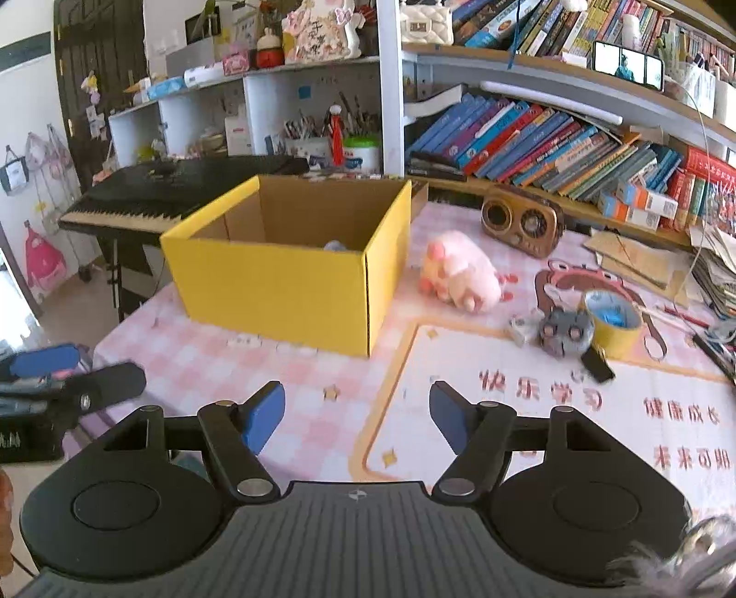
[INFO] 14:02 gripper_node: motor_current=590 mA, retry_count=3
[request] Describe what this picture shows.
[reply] A robot gripper's view of a cluttered table with a pink checked cover, holding an open box, a plush toy and small items, with packed bookshelves and a piano keyboard behind.
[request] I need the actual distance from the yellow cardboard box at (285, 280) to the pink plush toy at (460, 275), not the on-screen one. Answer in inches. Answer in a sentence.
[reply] The 3D distance between the yellow cardboard box at (285, 280) and the pink plush toy at (460, 275) comes to 7.6 inches.
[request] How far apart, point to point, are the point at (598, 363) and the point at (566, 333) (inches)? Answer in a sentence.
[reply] The 3D distance between the point at (598, 363) and the point at (566, 333) comes to 2.2 inches.
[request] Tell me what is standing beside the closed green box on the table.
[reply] The box on the table is actually yellow and open at the top, with a pink plush toy to its right.
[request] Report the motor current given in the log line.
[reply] 590 mA
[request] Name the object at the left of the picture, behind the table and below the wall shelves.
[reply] It is a black electronic piano keyboard on a stand.
